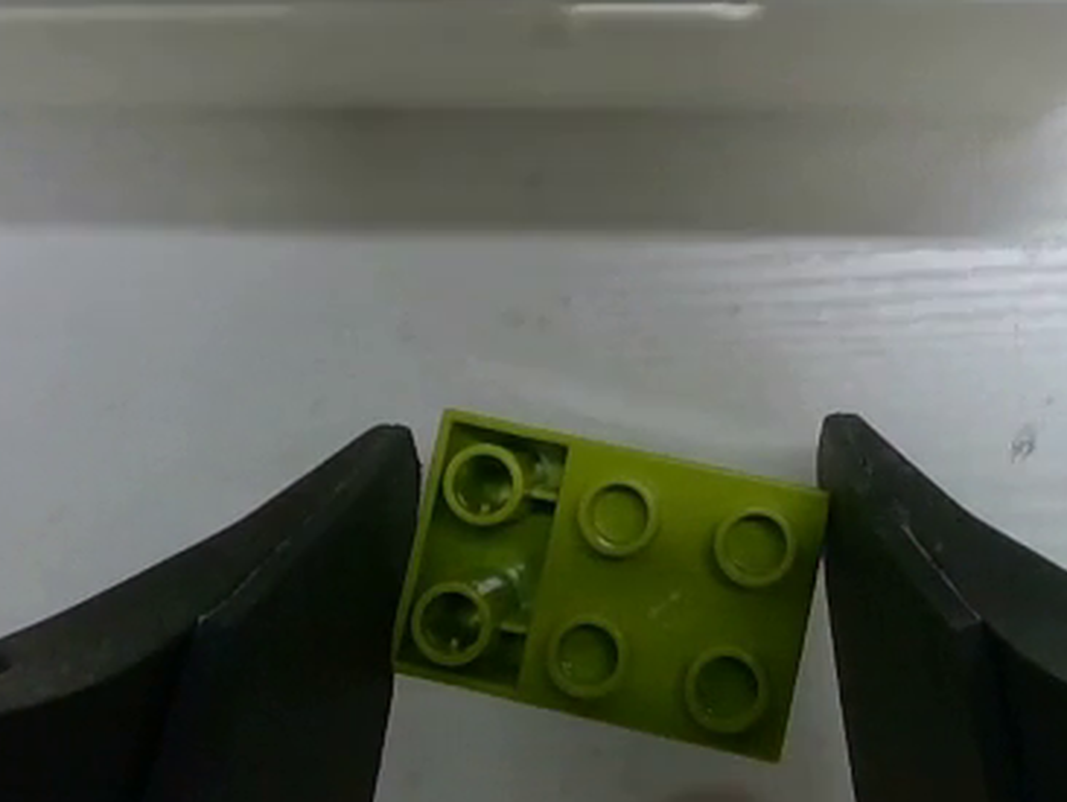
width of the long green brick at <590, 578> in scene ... 2.9 centimeters.
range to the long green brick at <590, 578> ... 12.8 centimeters.
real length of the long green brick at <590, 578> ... 4.5 centimeters.
